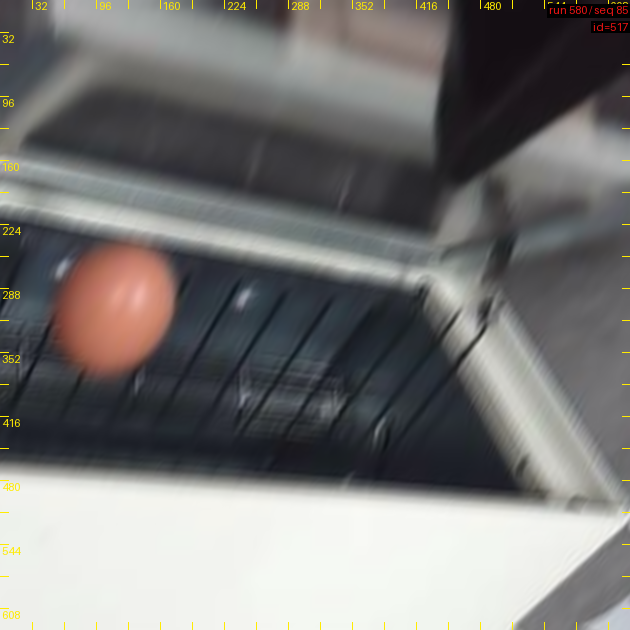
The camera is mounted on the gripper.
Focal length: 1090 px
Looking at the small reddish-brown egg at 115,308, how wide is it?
5 centimetres.
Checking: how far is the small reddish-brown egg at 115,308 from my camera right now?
44 centimetres.
